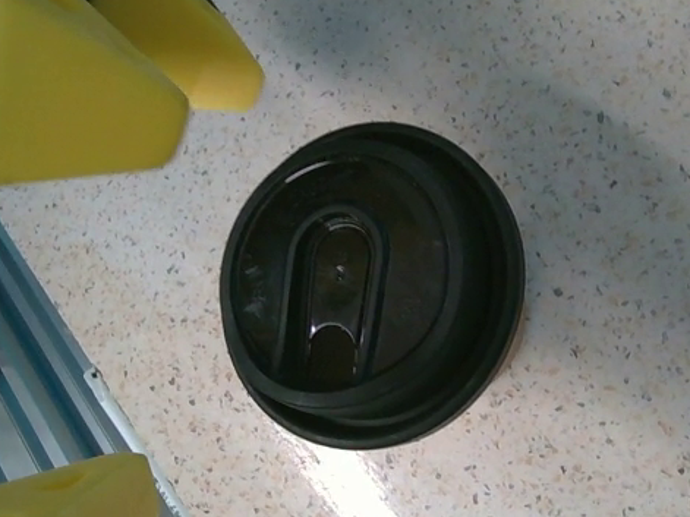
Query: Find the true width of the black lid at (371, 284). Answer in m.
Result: 0.080 m
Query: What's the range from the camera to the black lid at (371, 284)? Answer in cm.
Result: 13.9 cm
